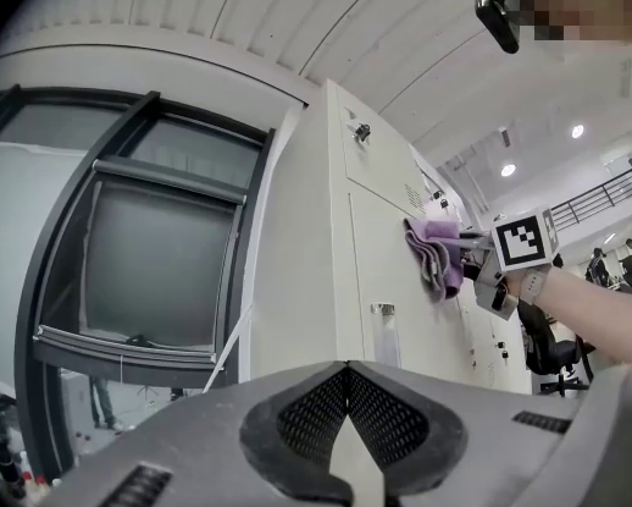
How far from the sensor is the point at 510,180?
3.41m

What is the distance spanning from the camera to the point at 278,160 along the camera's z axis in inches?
27.16

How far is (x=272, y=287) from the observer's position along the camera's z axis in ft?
1.19

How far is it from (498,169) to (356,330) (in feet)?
20.40

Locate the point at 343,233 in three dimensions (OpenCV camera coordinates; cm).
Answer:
(3.1, -2.3, 20.8)

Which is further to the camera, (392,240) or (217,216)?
(217,216)

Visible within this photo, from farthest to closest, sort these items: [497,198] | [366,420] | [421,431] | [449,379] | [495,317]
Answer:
[497,198] > [495,317] > [449,379] > [366,420] > [421,431]

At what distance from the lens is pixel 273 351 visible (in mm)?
294

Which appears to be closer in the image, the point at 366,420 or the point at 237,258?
the point at 366,420

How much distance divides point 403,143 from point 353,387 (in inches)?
27.59

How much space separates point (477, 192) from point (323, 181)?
6205 mm

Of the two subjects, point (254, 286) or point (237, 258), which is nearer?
point (254, 286)

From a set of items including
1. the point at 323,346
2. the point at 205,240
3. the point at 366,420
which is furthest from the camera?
the point at 205,240

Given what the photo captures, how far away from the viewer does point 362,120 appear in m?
0.41

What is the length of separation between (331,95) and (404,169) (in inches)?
10.34

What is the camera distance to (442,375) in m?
0.20

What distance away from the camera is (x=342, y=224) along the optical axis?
213 mm

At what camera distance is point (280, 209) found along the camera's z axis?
44.3 centimetres

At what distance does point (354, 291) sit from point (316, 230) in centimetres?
9.4

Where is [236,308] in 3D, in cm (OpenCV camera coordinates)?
(-33.1, 21.9, 72.3)

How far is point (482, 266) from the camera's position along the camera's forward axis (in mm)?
195

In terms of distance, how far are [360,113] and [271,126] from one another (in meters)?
1.12

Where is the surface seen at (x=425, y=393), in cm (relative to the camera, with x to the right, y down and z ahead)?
(4.3, 5.8, 5.5)
